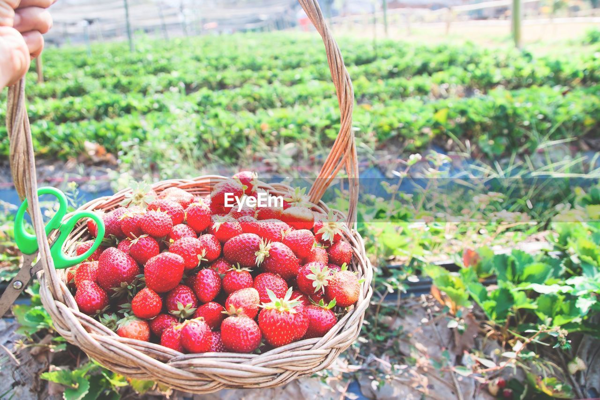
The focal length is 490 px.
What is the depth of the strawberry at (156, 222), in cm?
44.9
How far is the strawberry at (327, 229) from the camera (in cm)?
50.0
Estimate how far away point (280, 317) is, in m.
0.392
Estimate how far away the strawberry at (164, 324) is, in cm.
40.9
